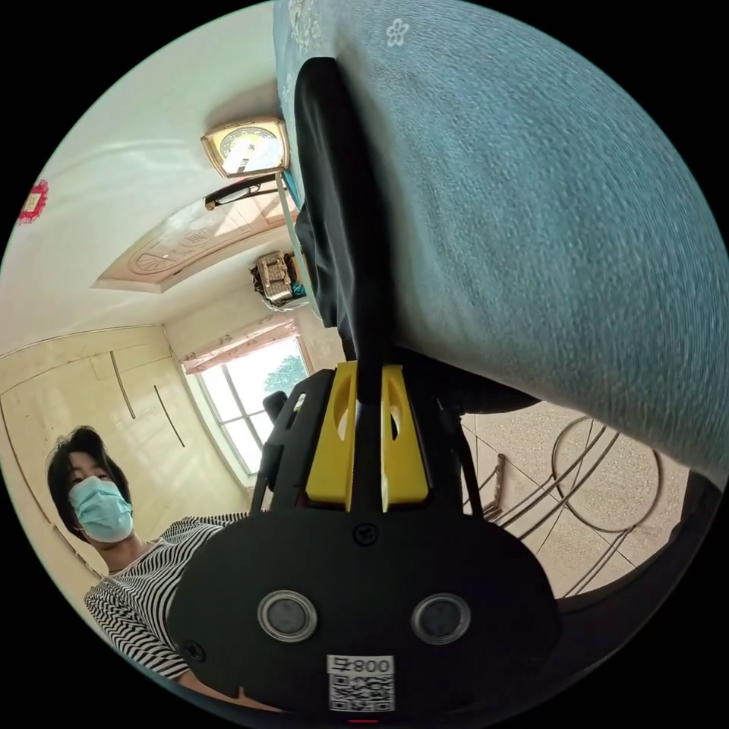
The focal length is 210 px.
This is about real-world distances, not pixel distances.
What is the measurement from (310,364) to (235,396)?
179.0cm

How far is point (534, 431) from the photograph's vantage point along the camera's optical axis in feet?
2.94

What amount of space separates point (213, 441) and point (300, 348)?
280.9cm

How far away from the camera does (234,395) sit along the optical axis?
3.72 meters

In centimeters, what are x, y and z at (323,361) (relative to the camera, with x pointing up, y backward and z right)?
(14.5, -354.5, -75.8)

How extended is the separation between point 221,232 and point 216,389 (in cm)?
322.3

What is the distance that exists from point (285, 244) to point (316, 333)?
1.50 m

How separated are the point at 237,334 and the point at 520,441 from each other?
153.45 inches

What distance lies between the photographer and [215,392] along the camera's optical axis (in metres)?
3.68

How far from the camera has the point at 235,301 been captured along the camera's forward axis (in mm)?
3013

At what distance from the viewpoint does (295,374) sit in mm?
3755

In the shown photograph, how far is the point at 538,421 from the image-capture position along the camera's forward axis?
87.0cm

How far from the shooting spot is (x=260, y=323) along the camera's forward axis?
3189mm

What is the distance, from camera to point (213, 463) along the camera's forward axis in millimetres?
3421

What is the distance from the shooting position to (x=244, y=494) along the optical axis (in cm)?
401.2

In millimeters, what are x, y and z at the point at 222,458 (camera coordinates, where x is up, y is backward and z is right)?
(-1919, -3756, -3185)

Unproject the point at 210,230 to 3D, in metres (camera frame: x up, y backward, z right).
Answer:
(1.254, -1.362, -1.428)

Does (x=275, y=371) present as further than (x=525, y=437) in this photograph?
Yes

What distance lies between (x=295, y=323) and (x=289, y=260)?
1090mm
